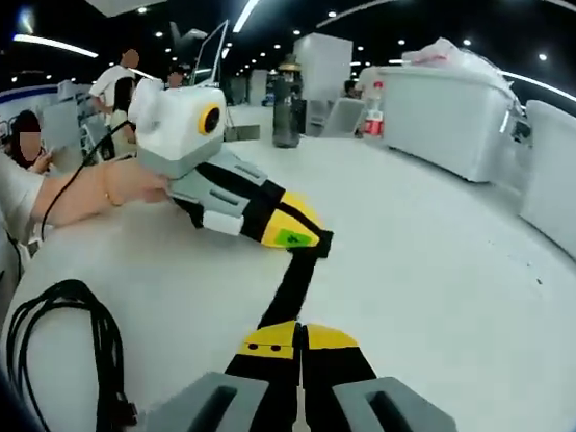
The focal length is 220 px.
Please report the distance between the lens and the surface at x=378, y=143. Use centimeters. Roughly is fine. 68 cm
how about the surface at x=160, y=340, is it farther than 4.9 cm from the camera yes
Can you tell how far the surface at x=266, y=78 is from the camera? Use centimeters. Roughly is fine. 469 cm
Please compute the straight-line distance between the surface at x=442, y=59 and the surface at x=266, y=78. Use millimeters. 5360 mm
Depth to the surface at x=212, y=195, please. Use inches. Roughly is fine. 7 in
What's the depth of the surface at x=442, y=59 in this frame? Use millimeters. 349 mm
